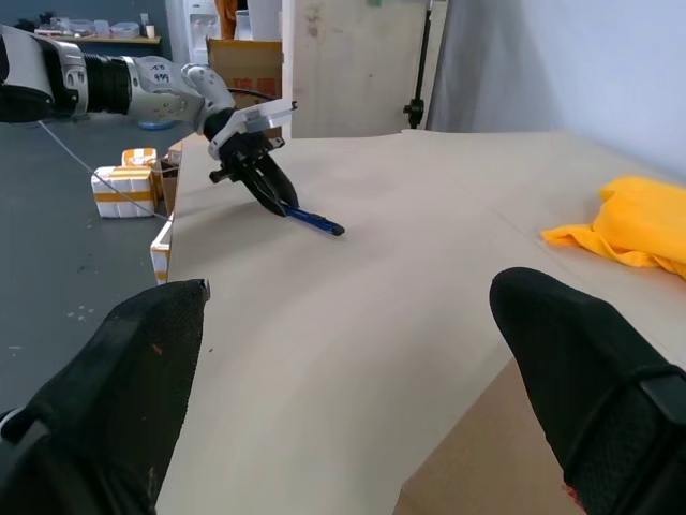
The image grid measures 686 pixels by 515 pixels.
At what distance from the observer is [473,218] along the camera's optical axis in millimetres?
490

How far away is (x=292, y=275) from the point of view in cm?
37.9

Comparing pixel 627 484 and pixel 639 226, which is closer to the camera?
pixel 627 484

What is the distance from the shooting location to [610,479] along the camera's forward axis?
6.3 cm

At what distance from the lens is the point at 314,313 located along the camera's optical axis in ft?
1.106

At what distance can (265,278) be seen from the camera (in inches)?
14.66

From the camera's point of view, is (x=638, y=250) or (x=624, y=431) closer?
(x=624, y=431)

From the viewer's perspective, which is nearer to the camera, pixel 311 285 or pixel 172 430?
pixel 172 430

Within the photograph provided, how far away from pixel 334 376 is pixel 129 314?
0.742 feet

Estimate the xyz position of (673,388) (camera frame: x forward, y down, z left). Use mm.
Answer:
(57, 18, -47)

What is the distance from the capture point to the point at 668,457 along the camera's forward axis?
55 millimetres

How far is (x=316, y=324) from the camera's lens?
0.326 meters

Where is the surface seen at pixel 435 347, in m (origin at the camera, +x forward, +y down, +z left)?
(0.311, 0.067, -0.074)

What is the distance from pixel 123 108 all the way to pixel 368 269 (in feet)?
0.905

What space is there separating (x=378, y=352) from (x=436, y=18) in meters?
1.071

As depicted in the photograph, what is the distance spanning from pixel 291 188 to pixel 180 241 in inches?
5.11

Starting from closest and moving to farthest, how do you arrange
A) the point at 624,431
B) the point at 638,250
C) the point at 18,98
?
the point at 624,431
the point at 18,98
the point at 638,250

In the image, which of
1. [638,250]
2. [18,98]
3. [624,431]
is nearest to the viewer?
[624,431]

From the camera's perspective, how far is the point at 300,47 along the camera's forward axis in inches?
39.47

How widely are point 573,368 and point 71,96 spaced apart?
1.363 feet

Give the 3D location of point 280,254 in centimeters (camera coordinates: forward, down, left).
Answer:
(40.4, -0.2, 5.3)

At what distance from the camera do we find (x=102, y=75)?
368mm

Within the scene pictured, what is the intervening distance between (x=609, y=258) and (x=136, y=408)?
48.4cm
